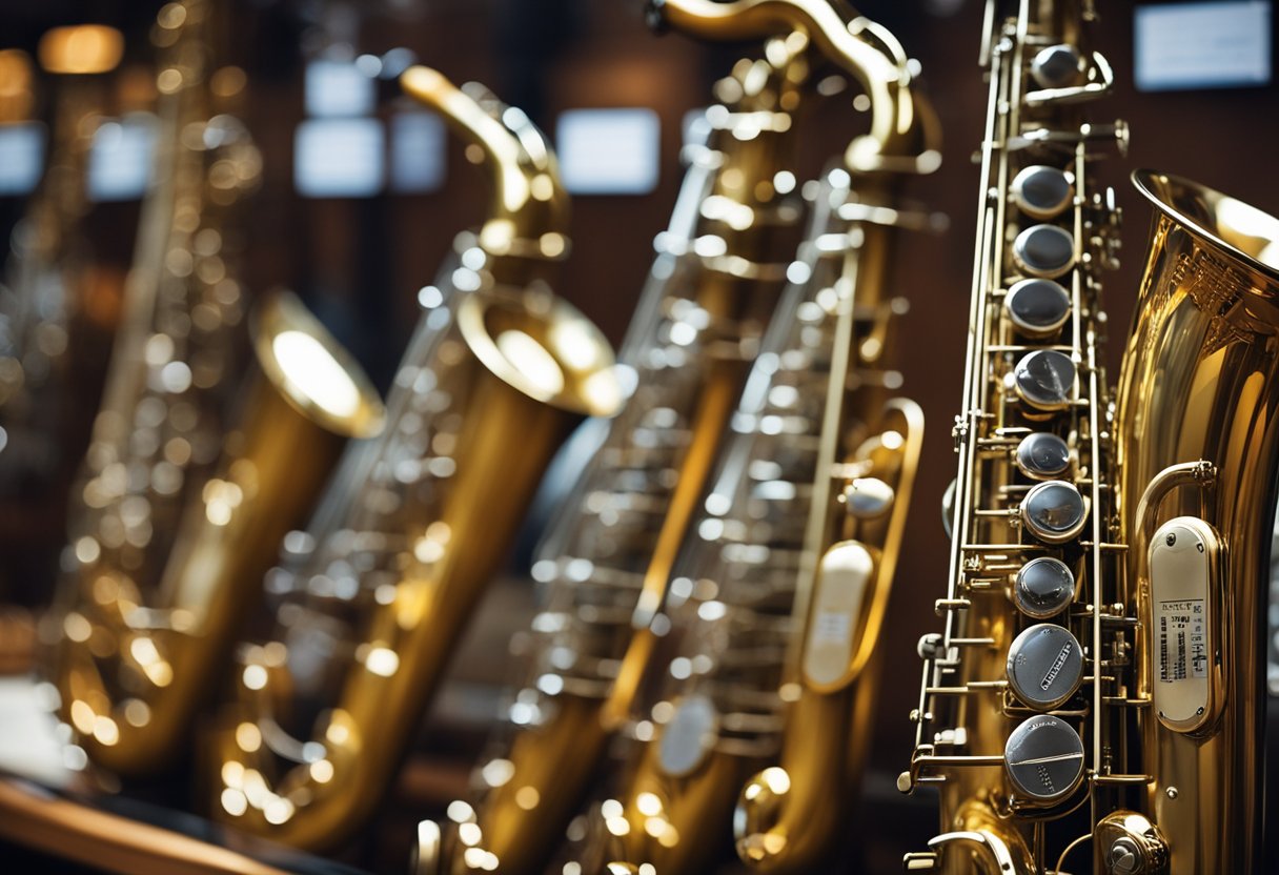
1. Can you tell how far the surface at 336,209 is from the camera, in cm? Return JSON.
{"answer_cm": 169.8}
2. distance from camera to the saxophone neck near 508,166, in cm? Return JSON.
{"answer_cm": 141.1}
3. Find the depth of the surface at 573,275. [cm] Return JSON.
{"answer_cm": 154.7}
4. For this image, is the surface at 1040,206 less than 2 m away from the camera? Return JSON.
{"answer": true}
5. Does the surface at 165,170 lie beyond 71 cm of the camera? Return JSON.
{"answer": true}
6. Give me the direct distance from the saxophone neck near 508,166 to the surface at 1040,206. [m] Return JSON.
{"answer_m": 0.428}
